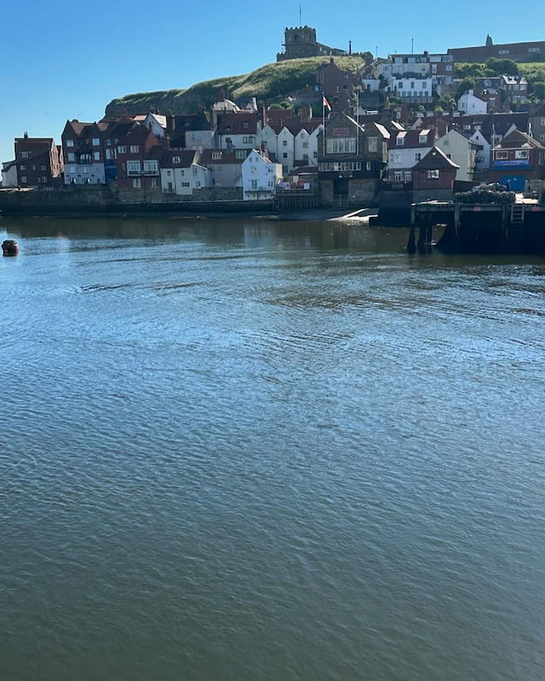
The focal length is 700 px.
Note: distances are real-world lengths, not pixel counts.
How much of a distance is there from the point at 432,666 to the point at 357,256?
45.6 metres

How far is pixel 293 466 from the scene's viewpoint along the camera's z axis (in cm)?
1586

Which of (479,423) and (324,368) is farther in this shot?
(324,368)

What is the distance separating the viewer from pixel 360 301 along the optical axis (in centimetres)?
3587

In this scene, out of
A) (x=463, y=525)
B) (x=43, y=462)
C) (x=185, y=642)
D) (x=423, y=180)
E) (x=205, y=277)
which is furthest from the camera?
(x=423, y=180)

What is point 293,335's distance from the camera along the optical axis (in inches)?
1140

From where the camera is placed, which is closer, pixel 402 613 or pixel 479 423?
pixel 402 613

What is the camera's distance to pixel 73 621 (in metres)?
10.9

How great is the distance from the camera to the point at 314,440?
17331 millimetres

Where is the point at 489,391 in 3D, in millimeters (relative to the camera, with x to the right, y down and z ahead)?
(6390, 1490, 20408)

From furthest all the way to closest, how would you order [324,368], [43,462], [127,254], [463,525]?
[127,254]
[324,368]
[43,462]
[463,525]

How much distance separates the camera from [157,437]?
1791cm

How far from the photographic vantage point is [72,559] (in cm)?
1252

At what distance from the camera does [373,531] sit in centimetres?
1296

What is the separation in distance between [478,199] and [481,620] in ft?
157

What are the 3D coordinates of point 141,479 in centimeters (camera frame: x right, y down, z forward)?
(-285, 302, 1555)

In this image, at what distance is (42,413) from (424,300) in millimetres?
21253

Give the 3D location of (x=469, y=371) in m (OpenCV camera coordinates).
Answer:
(6.41, 0.99, 22.57)

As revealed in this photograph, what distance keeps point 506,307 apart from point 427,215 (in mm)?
23512

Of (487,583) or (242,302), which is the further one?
(242,302)

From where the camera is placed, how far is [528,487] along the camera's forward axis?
14.3 m

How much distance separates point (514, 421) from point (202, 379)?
9.83m

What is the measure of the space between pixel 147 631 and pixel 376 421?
9.34 m
